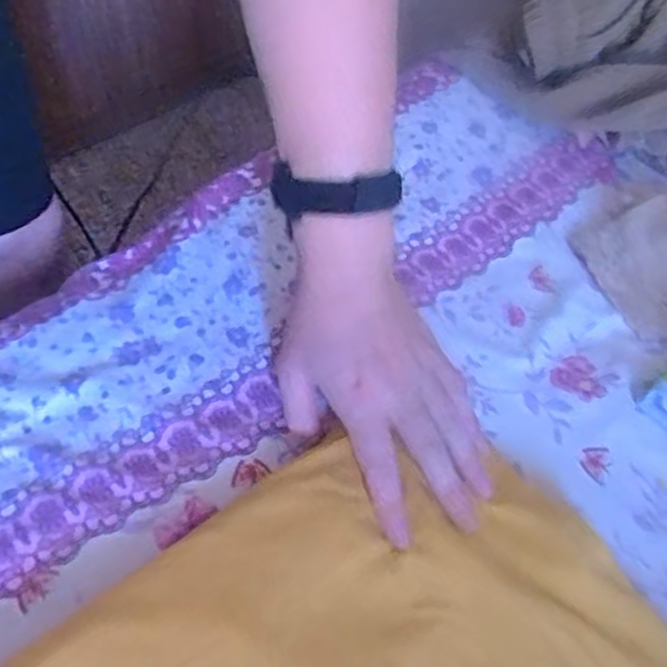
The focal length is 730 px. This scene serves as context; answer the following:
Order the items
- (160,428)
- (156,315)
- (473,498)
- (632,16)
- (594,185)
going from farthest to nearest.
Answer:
1. (632,16)
2. (594,185)
3. (156,315)
4. (160,428)
5. (473,498)

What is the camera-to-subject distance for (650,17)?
68.4cm

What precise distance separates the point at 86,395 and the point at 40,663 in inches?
6.86

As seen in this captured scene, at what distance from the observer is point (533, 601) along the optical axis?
392 mm

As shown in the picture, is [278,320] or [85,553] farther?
[278,320]

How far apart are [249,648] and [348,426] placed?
12.5 cm

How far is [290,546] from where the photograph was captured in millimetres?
409

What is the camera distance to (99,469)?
462mm

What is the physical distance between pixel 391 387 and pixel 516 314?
16.8cm

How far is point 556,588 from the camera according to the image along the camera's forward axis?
39.8cm

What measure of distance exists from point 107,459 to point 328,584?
16.4 centimetres

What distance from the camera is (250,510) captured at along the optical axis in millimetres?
418

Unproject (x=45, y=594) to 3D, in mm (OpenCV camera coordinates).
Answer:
(-157, 141, 426)

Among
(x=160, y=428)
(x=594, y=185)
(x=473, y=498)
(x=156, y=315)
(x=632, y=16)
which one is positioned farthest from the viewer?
(x=632, y=16)

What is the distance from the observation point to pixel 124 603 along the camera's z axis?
1.258 ft

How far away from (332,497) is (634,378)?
9.38 inches

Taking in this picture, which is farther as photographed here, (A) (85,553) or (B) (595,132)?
(B) (595,132)

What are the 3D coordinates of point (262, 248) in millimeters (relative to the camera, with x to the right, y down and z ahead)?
(-56, -70, 579)

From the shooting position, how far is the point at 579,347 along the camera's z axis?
53.2cm

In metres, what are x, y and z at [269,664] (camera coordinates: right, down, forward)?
(-0.030, 0.158, 0.372)

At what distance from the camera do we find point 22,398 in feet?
1.64

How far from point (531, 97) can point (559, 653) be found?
0.50 meters

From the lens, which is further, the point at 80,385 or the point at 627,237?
the point at 627,237
